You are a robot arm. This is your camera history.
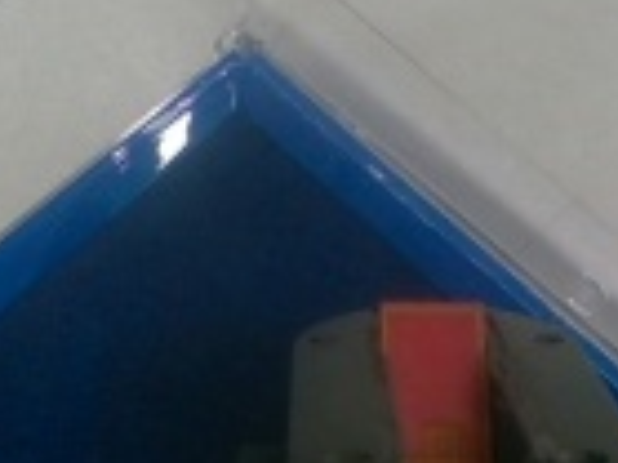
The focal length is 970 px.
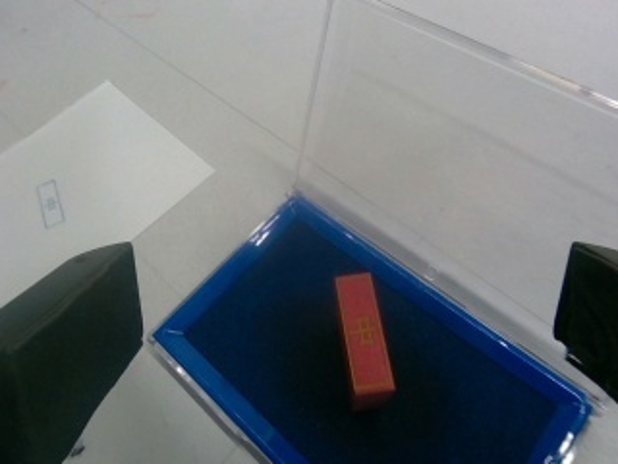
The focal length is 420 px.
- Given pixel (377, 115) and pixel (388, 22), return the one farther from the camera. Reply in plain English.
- Of pixel (377, 115) and pixel (388, 22), the one farther from the camera is pixel (388, 22).
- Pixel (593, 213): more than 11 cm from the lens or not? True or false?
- True
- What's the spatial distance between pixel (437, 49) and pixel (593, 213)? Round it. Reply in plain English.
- The distance from pixel (437, 49) to pixel (593, 213) is 13 cm.
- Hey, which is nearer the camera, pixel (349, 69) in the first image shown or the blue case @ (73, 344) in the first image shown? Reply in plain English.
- Comparing pixel (349, 69) in the first image shown and the blue case @ (73, 344) in the first image shown, the smaller distance from the camera belongs to the blue case @ (73, 344) in the first image shown.
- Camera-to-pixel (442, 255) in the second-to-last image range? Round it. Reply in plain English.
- Measured from the camera, pixel (442, 255) in the second-to-last image is 14 cm away.
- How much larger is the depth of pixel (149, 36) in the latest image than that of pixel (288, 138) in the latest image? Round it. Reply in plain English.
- Pixel (149, 36) in the latest image is farther from the camera than pixel (288, 138) in the latest image by 5 cm.
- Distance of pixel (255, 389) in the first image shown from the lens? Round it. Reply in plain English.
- The distance from the camera to pixel (255, 389) in the first image shown comes out to 13 cm.
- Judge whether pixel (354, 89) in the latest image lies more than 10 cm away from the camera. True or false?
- True
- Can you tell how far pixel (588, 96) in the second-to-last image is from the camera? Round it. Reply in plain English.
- The camera is separated from pixel (588, 96) in the second-to-last image by 17 cm.
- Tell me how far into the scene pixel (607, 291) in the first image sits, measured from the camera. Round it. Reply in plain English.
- The distance from the camera to pixel (607, 291) in the first image comes out to 15 cm.
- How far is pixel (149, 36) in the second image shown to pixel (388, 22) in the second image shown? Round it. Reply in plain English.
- A straight line from pixel (149, 36) in the second image shown to pixel (388, 22) in the second image shown would be 16 cm long.
